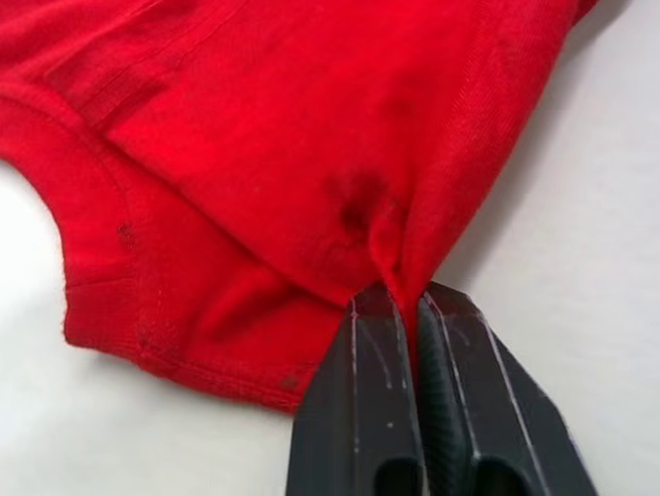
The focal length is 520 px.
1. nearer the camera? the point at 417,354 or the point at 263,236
the point at 417,354
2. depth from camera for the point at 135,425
approx. 0.12 metres
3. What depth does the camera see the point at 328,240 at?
approx. 0.10 metres
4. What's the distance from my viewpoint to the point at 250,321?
approx. 0.10 metres
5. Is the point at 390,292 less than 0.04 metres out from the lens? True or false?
false
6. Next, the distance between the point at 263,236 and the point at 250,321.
approx. 0.02 metres
